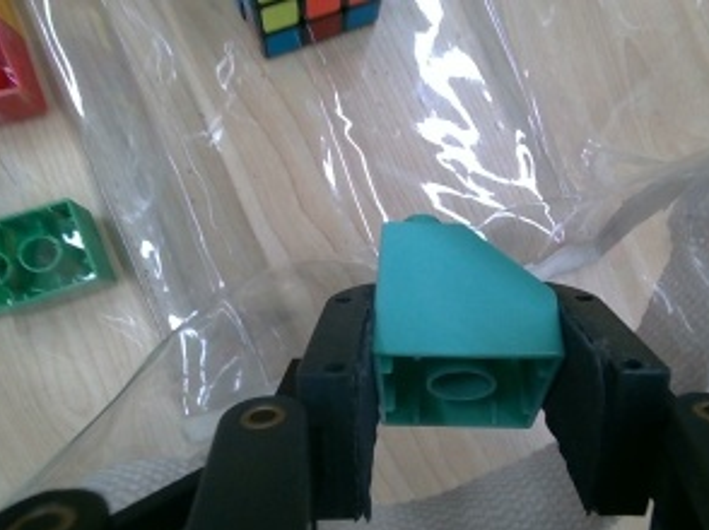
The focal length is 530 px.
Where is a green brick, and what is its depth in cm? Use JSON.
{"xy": [27, 258], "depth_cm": 18.7}
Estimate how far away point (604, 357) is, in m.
0.072
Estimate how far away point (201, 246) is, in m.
0.219
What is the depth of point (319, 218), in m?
0.231
